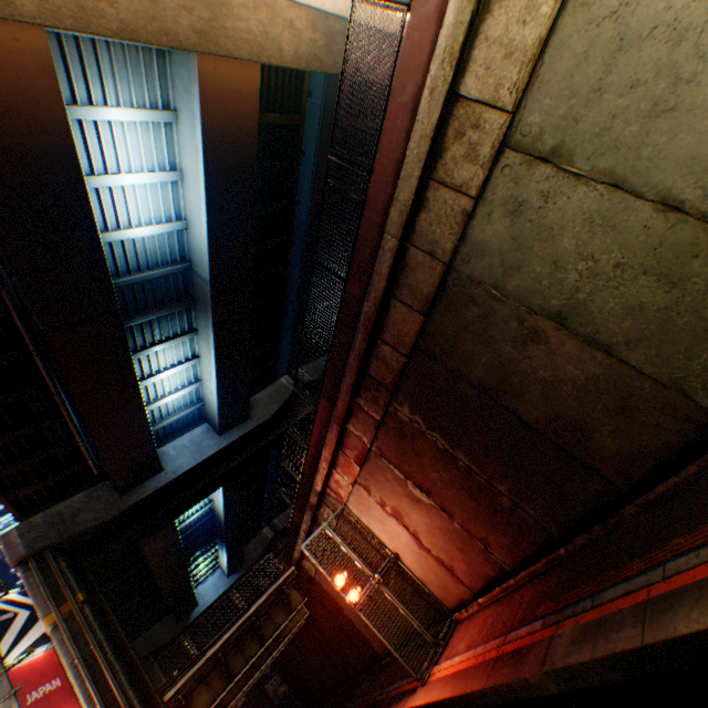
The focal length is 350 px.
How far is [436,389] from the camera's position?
8.01 metres

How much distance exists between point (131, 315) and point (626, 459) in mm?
15946

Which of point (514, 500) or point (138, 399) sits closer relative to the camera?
point (514, 500)

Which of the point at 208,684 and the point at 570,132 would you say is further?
the point at 208,684

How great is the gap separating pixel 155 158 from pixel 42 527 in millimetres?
16370

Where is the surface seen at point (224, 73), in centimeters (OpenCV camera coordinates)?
(-375, -808, 1020)

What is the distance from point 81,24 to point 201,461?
58.8 ft

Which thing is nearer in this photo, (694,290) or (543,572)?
(694,290)

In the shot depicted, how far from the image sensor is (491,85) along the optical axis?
16.6 ft

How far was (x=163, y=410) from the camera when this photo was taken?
1836 cm

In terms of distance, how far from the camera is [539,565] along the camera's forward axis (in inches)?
310

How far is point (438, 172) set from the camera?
6.01 meters

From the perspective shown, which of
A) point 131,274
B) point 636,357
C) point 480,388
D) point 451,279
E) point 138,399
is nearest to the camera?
point 636,357

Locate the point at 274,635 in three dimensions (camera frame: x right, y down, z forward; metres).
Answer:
(-4.09, 14.56, 18.31)

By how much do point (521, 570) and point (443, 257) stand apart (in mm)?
7465

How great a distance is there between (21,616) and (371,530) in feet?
89.3

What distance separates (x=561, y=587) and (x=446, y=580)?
5067mm

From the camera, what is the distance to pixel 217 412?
19484 millimetres

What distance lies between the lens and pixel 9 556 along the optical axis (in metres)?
14.9

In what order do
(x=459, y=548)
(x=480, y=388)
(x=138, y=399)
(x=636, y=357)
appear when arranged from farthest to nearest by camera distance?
(x=138, y=399) → (x=459, y=548) → (x=480, y=388) → (x=636, y=357)

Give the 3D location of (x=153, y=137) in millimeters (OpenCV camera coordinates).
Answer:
(-6297, -6782, 11102)

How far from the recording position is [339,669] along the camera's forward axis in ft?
72.9

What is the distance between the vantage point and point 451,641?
32.9 feet
